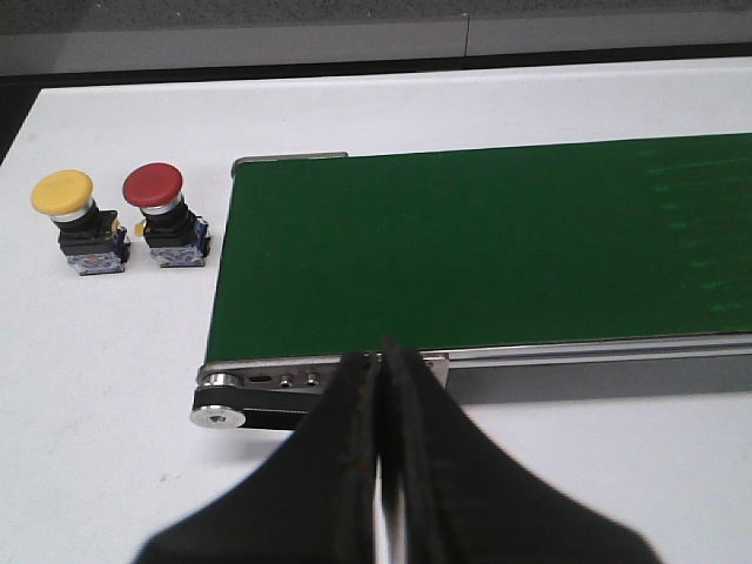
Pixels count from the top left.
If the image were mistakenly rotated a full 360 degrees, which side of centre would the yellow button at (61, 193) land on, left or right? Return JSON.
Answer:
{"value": "left"}
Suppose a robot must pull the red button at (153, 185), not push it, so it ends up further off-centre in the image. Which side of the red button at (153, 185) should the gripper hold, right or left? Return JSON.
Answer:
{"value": "left"}
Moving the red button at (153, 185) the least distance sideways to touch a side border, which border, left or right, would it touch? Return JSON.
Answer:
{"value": "left"}
